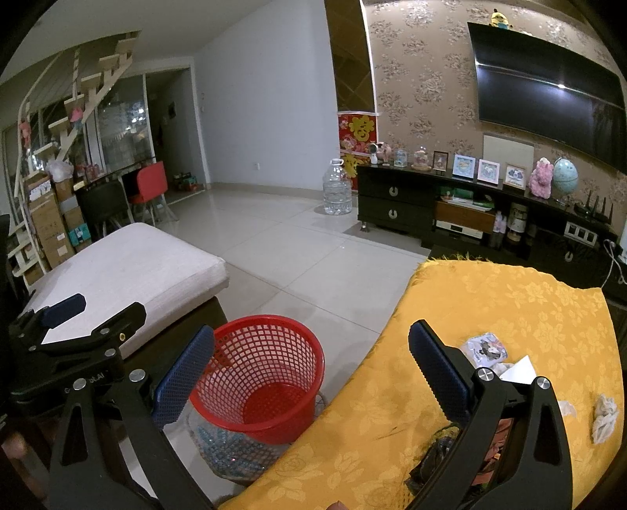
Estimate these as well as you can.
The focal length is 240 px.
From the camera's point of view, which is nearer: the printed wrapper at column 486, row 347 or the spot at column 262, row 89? The printed wrapper at column 486, row 347
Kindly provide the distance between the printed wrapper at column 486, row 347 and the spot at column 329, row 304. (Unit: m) 0.77 meters
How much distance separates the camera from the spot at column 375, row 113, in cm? 151 centimeters
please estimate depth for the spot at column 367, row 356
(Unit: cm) 33 centimeters
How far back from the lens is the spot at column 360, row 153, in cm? 174 centimeters
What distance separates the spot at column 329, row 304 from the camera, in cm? 101 centimeters
